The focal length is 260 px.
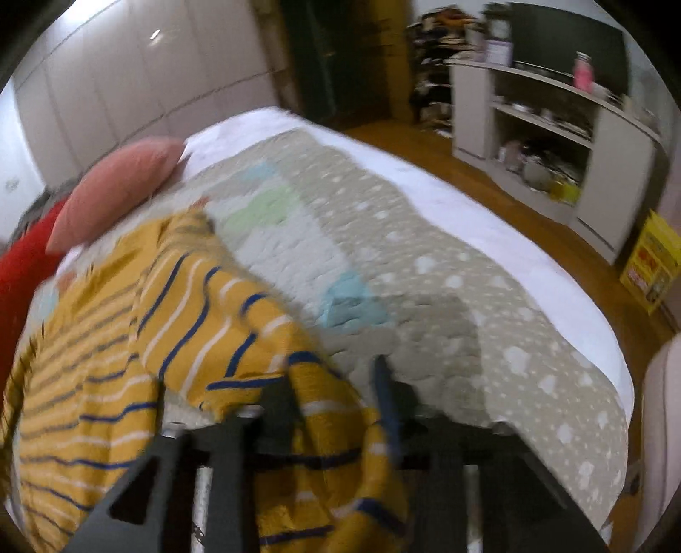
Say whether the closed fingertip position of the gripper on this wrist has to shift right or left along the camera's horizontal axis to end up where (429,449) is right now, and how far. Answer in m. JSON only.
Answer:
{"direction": "right", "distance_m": 0.025}

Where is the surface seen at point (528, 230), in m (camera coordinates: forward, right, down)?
(0.898, 0.843, -0.272)

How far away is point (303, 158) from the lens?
1.163 feet

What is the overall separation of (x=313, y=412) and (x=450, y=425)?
0.168 feet

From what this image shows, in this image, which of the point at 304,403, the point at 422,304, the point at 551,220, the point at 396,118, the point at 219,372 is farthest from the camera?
the point at 396,118

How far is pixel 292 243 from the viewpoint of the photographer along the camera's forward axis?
0.22 m

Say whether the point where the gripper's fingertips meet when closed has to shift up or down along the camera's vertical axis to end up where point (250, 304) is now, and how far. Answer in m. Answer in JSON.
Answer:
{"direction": "up", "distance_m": 0.030}

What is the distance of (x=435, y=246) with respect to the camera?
7.58 inches

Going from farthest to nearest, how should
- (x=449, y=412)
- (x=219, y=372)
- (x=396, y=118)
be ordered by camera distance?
(x=396, y=118), (x=219, y=372), (x=449, y=412)

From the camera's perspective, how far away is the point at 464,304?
0.509ft

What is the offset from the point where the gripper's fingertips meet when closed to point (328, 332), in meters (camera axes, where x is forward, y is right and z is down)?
(0.032, -0.006, -0.012)

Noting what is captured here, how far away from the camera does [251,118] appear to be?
841 millimetres

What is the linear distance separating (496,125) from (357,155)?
1.28m

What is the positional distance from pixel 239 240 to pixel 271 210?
5.1 cm

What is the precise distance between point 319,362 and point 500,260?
0.16m

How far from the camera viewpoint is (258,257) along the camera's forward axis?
22.1 centimetres

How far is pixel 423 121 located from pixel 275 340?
7.768 feet

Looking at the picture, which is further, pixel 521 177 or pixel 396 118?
pixel 396 118

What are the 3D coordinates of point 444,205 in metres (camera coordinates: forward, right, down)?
(0.230, 0.106, -0.086)

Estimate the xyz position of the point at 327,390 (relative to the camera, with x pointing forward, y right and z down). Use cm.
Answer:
(10.0, -0.4, 4.0)

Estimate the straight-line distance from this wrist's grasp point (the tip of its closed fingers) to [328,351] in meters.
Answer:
0.02

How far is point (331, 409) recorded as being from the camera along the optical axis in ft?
0.31

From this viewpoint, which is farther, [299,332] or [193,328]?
[193,328]

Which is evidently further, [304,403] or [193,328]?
[193,328]

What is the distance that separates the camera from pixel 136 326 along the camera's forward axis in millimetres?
172

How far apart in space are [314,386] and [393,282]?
0.10 m

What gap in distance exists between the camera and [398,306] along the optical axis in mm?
164
